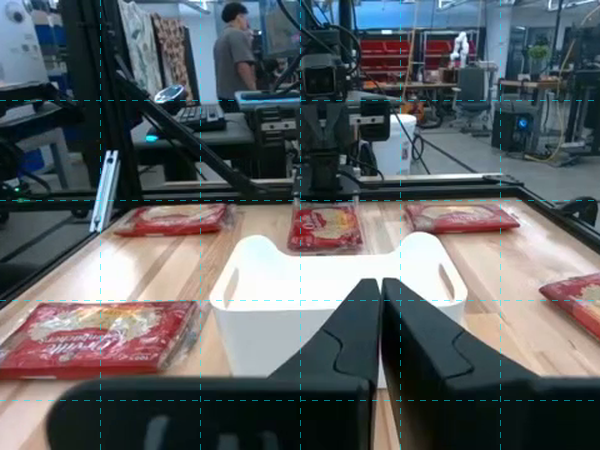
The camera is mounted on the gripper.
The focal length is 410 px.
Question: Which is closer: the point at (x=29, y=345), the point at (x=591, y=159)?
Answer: The point at (x=29, y=345)

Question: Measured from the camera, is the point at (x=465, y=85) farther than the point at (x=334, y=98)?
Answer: Yes

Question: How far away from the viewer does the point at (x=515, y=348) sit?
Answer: Roughly 13.6 in

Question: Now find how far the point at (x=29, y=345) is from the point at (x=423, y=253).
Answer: Roughly 14.3 in

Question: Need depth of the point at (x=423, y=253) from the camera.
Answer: Roughly 15.3 in

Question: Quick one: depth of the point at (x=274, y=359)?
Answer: Roughly 11.4 in

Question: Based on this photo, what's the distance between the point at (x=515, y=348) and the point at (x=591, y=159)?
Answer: Roughly 200.7 in

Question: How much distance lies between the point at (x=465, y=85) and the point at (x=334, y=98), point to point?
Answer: Roughly 193.0 in

